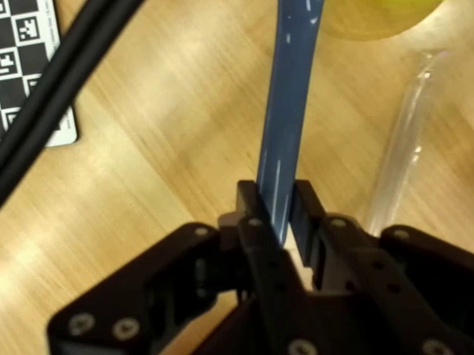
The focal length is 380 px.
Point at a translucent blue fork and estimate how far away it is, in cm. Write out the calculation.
Location: (285, 97)
Opposite edges: (266, 108), (304, 114)
Size in pixels = sqrt((304 - 266)^2 + (114 - 108)^2) = 38 px
True size ≈ 1.5 cm
Distance = focal length * true size / size in pixels = 380 * 1.5 / 38 = 15.0 cm
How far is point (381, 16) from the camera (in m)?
0.25
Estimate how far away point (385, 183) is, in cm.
26.1
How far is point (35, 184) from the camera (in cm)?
28.1
